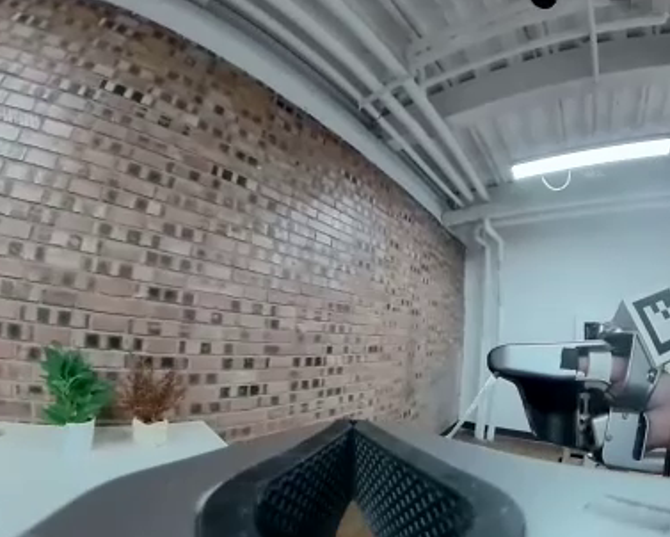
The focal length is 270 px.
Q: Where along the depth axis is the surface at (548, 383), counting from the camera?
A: About 183mm
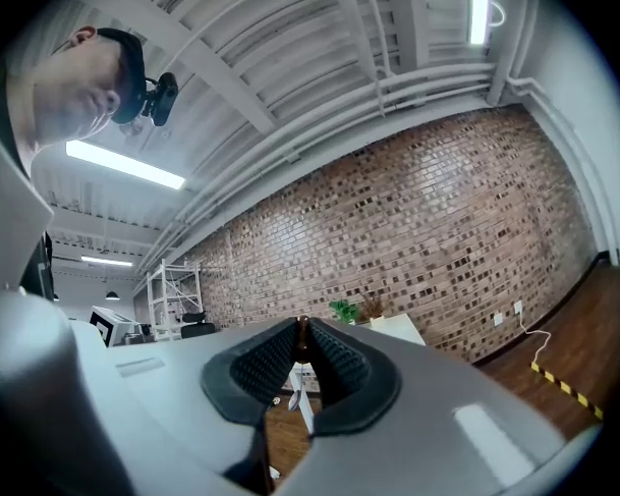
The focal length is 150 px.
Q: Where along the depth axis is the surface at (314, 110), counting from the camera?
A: About 1071mm
